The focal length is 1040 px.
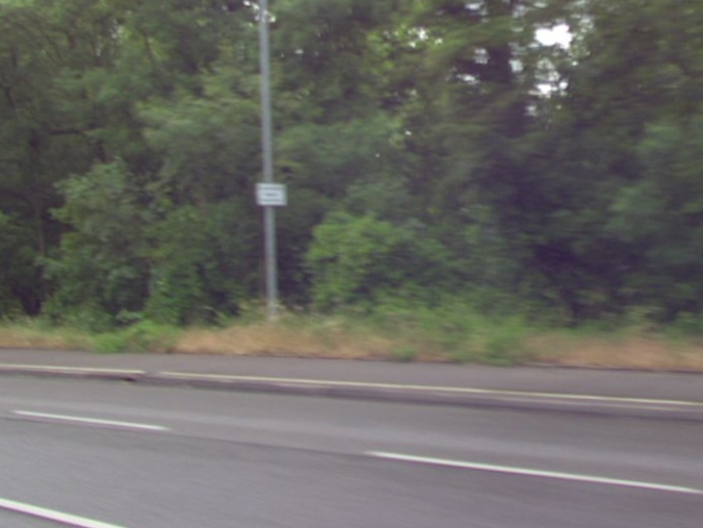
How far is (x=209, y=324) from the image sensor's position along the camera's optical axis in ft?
81.9

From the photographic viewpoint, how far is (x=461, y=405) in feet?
40.8

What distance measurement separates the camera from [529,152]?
17.5 m

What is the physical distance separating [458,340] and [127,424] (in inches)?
258

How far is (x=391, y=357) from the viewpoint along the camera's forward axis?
1698 centimetres

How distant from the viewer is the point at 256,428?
36.6ft

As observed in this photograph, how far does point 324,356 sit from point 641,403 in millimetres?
8106

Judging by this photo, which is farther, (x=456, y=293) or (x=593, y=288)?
(x=456, y=293)

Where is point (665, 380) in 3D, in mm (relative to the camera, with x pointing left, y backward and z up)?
(-4095, -13283, -1470)

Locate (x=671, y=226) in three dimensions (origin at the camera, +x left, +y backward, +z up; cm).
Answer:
(-533, -1696, 61)

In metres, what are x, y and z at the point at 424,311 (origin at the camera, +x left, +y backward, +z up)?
(-1.46, -20.31, -0.91)

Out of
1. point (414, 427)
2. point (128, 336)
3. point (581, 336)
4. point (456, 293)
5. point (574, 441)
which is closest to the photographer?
point (574, 441)

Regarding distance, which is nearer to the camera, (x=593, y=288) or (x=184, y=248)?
(x=593, y=288)

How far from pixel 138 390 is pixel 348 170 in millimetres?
8966

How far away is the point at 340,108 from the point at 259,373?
33.9 feet

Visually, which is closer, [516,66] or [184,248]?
[516,66]

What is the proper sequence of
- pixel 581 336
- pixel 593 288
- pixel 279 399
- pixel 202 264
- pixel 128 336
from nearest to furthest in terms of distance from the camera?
pixel 279 399 → pixel 581 336 → pixel 593 288 → pixel 128 336 → pixel 202 264

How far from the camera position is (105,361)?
21743 millimetres

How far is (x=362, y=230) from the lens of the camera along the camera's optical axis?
20.3 m

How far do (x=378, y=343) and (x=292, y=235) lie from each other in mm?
6440

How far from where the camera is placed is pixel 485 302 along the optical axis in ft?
64.6

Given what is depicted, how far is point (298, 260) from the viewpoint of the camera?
2381 cm

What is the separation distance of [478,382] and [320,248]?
1102 cm
